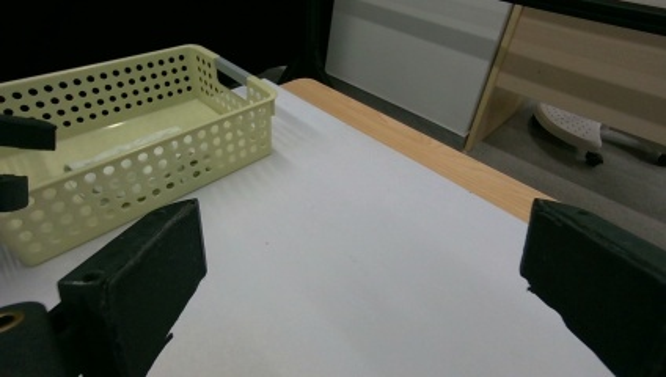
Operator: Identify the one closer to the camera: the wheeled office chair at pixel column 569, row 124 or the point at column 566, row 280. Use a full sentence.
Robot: Between the wheeled office chair at pixel column 569, row 124 and the point at column 566, row 280, the one closer to the camera is the point at column 566, row 280.
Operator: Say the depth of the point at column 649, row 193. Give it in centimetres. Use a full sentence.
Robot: The distance from the camera to the point at column 649, row 193 is 134.5 cm.
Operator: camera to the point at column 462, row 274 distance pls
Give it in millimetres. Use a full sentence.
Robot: From the lens, the point at column 462, row 274 is about 315 mm away.
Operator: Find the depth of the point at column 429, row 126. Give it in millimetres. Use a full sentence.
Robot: In this image, the depth of the point at column 429, row 126 is roughly 1589 mm.
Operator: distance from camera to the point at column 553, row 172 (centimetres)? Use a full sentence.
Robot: From where the picture was taken, the point at column 553, row 172 is about 142.7 cm away.
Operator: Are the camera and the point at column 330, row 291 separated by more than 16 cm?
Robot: Yes
